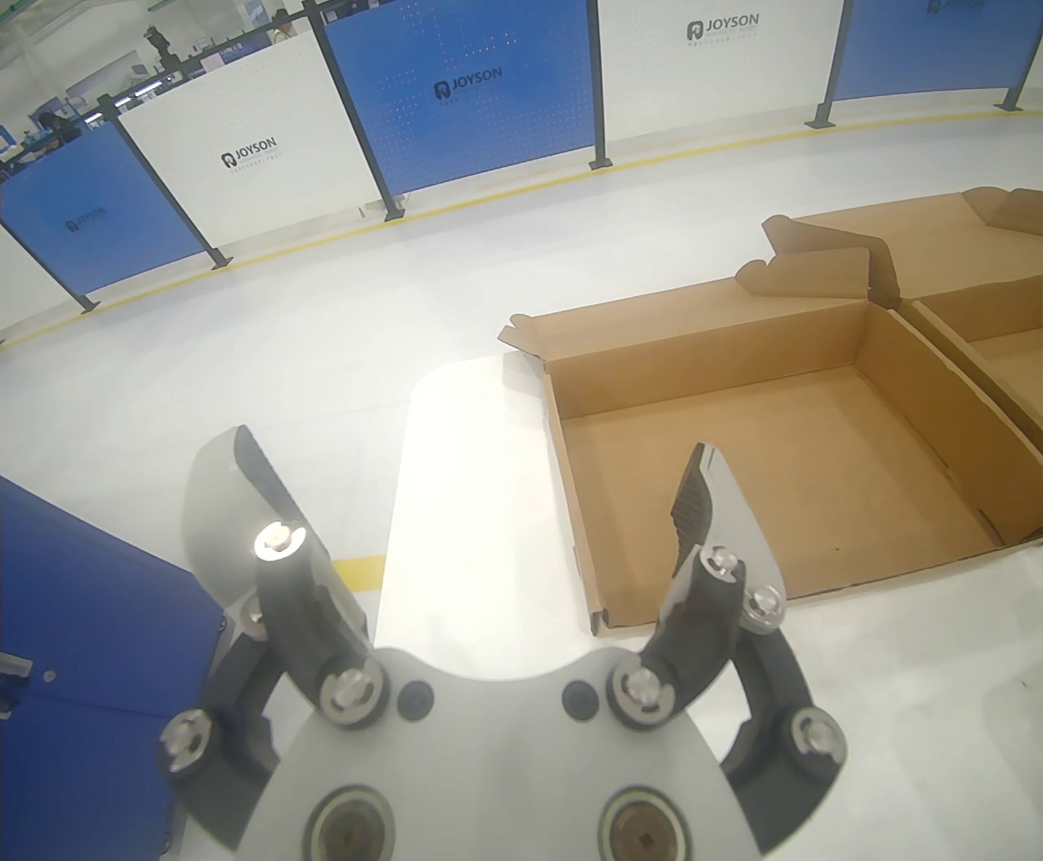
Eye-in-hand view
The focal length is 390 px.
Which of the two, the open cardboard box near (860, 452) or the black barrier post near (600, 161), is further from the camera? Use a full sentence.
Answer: Of the open cardboard box near (860, 452) and the black barrier post near (600, 161), the more remote from the camera is the black barrier post.
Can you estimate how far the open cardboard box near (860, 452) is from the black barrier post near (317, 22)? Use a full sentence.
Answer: The distance of the black barrier post near (317, 22) from the open cardboard box near (860, 452) is about 301.2 centimetres.
